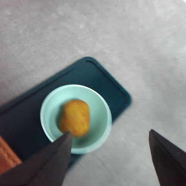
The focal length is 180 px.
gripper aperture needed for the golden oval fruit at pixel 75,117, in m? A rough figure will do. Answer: 0.06 m
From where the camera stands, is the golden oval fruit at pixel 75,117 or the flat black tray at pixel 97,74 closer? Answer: the golden oval fruit
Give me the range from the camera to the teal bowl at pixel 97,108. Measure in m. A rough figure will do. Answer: 0.35 m
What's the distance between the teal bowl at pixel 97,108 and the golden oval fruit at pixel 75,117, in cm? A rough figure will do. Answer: 5 cm
